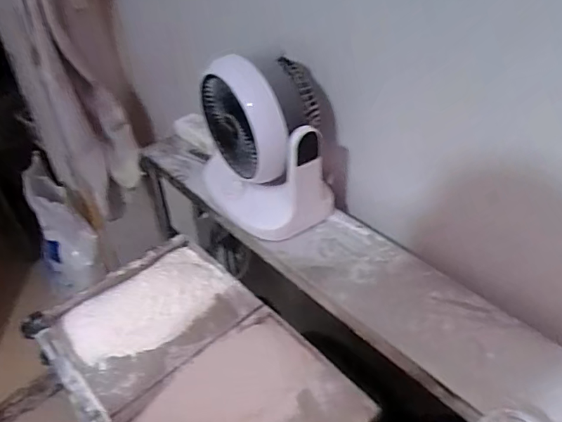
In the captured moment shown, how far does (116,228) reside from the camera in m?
1.634

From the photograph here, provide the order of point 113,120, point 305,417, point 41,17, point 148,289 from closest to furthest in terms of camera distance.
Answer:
1. point 305,417
2. point 148,289
3. point 41,17
4. point 113,120

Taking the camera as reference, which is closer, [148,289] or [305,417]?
[305,417]

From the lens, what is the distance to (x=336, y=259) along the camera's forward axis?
0.732 meters

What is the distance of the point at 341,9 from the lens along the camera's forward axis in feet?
1.310

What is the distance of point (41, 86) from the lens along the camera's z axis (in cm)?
113.6

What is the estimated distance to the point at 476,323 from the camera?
25.22 inches

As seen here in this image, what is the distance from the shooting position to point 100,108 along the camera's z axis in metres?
1.201

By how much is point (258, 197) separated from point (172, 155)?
0.872 feet

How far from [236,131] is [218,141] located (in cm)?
8.6

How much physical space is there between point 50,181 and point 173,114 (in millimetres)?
716

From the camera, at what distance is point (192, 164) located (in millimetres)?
952

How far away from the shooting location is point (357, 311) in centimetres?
65.8

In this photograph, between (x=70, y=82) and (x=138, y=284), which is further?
(x=70, y=82)

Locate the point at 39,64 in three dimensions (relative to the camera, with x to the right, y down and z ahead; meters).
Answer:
(-0.576, -0.350, 1.084)

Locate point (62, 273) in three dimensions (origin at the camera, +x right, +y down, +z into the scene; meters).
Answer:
(-0.772, 0.220, 1.606)

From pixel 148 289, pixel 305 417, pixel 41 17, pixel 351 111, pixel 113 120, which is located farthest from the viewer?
pixel 113 120

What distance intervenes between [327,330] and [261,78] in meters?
0.526

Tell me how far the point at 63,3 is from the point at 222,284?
691mm

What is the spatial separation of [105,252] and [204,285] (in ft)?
3.544

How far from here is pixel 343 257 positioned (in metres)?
0.736

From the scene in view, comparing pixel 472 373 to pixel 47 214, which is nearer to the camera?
pixel 472 373

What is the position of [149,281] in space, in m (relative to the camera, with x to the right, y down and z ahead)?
(-0.228, 0.123, 0.790)
